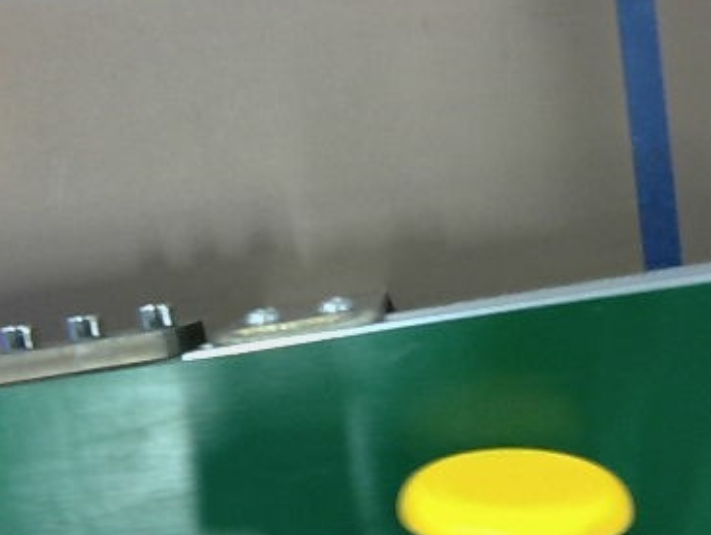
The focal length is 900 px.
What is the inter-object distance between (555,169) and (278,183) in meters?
0.07

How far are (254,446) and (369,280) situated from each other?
0.07 m

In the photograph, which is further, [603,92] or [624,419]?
[603,92]

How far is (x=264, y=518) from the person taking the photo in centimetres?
17.9

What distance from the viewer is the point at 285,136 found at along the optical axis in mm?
240

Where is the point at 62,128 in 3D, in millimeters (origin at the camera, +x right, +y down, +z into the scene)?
(-77, -36, 244)

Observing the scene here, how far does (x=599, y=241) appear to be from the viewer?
0.775ft

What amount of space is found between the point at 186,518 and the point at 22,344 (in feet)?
0.16

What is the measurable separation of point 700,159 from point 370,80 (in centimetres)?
8.8

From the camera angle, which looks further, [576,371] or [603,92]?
[603,92]

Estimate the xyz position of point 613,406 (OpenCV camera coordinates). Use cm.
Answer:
(5.1, 2.7, 17.4)

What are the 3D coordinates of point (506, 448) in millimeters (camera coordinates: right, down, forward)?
(30, 36, 175)

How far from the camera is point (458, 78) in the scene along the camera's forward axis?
237 mm

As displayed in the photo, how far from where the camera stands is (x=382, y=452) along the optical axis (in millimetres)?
177

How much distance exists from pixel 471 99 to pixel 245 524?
0.12m

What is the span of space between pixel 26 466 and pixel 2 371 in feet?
0.06

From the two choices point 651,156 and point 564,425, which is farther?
point 651,156

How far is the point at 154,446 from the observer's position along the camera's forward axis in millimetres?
178

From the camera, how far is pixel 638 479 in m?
0.17

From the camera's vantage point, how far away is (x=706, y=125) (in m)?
0.23

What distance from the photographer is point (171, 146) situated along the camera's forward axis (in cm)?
24.2
